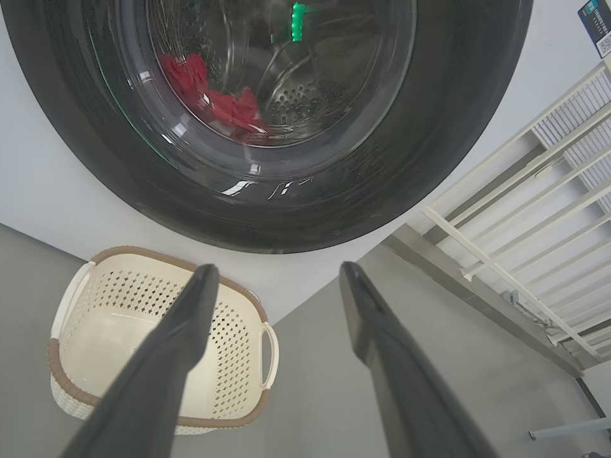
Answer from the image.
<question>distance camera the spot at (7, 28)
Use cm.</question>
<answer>25.4 centimeters</answer>
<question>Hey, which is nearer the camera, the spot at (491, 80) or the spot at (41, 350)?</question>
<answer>The spot at (491, 80)</answer>
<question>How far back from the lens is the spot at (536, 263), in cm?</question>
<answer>165.6 centimeters</answer>
